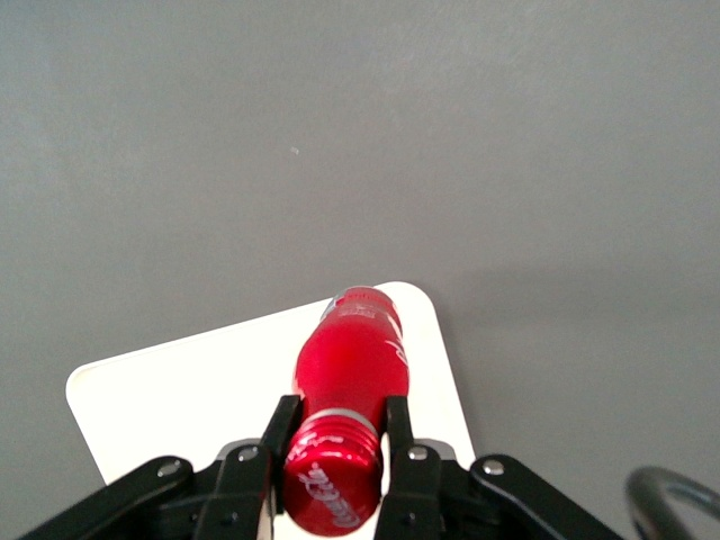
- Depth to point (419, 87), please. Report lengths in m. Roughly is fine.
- 0.35 m or so.
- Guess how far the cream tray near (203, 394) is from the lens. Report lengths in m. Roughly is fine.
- It's 0.42 m away.
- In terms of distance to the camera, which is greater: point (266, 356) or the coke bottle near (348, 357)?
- Point (266, 356) is the more distant one.
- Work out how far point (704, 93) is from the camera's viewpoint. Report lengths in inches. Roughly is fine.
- About 14 in.
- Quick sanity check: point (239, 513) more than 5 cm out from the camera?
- yes
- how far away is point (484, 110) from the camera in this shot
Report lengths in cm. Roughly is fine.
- Around 36 cm.
